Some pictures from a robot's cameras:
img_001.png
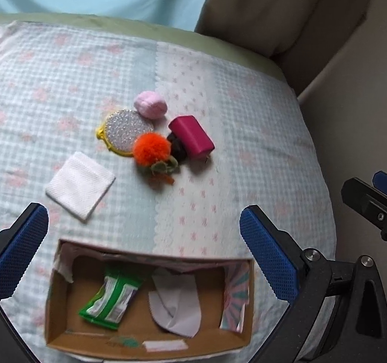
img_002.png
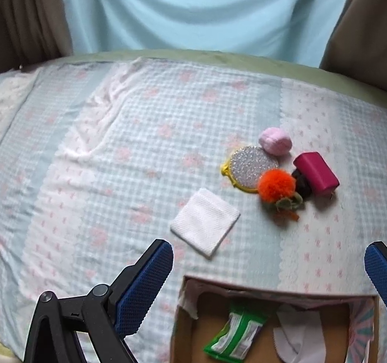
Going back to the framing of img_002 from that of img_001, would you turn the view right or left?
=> Left.
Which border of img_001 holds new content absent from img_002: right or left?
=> Right.
